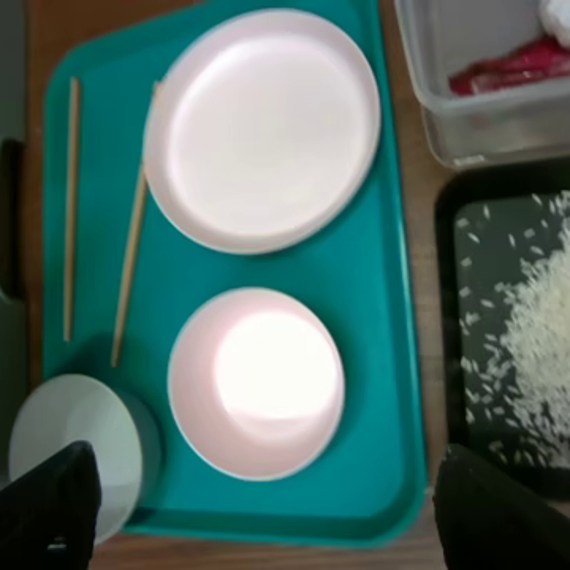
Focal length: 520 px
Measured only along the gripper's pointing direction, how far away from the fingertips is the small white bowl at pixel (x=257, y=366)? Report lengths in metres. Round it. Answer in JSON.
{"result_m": 0.23}
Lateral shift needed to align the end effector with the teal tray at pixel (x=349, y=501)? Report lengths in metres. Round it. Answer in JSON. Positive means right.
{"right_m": 0.06}
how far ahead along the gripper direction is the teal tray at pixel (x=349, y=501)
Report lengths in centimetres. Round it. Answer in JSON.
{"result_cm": 18}
